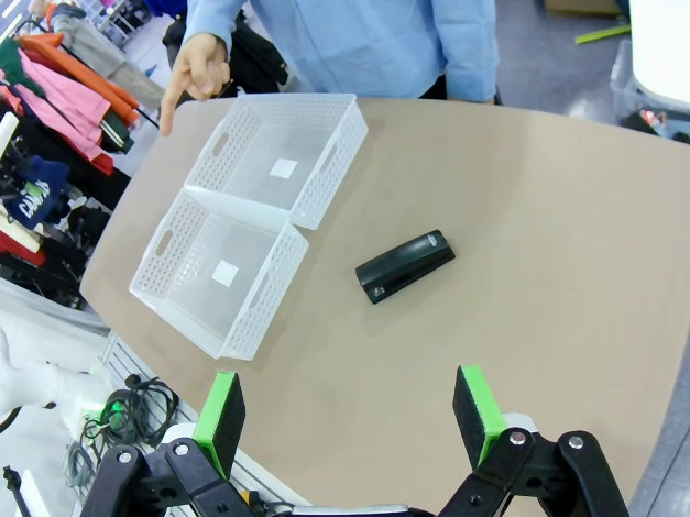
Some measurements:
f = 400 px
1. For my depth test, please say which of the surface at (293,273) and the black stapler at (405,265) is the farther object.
The surface at (293,273)
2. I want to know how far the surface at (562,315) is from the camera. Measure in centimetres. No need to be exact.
Approx. 39 centimetres
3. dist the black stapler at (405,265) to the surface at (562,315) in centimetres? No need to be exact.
Approx. 19 centimetres
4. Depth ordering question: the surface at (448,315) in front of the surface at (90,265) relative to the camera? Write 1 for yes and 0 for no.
1
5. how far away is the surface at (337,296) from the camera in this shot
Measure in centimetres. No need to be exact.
Approx. 53 centimetres
